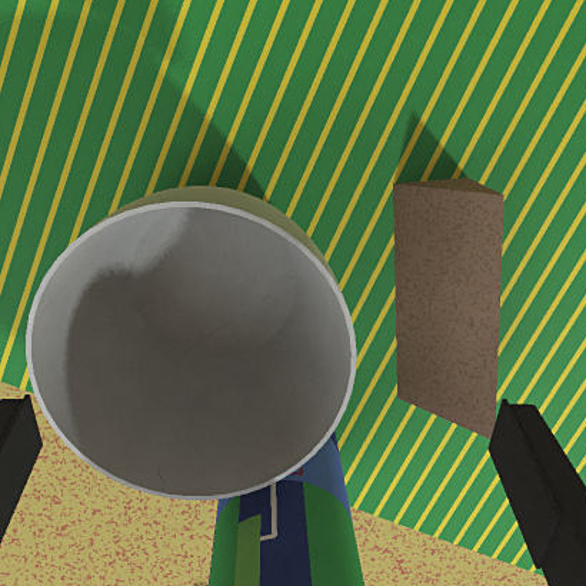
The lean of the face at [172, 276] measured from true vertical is 90°.
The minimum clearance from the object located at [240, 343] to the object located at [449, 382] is 3.9 centimetres.
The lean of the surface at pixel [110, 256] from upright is 18°.
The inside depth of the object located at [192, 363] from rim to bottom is 7.5 centimetres.
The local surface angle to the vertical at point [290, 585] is 0°.
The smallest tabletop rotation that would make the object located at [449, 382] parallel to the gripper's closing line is 84°.
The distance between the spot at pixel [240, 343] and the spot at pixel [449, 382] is 9.1 centimetres.
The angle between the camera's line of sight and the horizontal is 70°.
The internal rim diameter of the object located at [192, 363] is 9.9 centimetres.
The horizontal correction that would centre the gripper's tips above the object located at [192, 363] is 2.5 centimetres.
